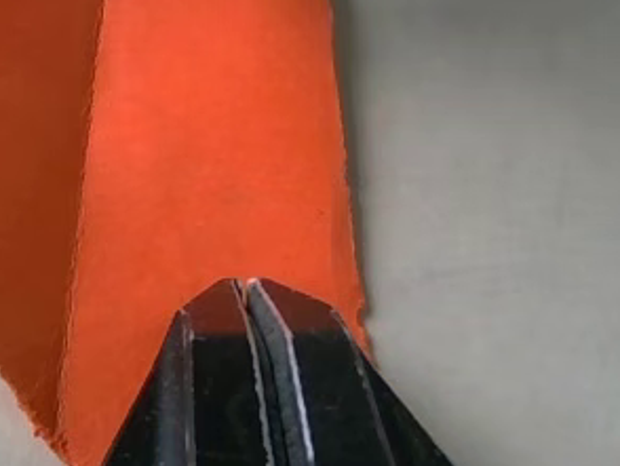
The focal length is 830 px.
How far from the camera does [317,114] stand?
122 mm

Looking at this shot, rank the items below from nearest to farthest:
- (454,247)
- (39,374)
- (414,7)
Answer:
(39,374) → (454,247) → (414,7)

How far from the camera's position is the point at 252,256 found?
0.108 meters

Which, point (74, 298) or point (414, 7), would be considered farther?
point (414, 7)

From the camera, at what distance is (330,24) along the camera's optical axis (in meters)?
0.135

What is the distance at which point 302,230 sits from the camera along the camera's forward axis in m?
0.111

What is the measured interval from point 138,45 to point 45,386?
0.186 ft

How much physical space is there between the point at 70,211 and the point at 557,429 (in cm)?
6.6

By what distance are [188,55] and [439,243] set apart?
0.152ft

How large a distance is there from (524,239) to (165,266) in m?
0.049

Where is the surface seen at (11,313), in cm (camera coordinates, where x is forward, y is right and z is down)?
(9.7, -3.6, 1.0)

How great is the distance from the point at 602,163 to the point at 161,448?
3.37 inches

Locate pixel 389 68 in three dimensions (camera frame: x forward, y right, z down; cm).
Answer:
(13.3, 1.2, -2.5)

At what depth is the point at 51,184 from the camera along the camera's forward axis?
0.357ft

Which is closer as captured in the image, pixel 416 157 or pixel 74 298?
pixel 74 298

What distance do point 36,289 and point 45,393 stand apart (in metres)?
0.013

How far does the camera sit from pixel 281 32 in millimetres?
129

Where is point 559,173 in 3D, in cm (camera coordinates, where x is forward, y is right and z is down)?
(12.5, 3.5, -0.8)

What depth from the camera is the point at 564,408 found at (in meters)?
0.104

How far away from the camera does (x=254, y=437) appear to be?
66 mm

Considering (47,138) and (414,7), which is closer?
(47,138)

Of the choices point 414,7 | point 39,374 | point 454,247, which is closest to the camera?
point 39,374

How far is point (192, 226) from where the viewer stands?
10.9 cm
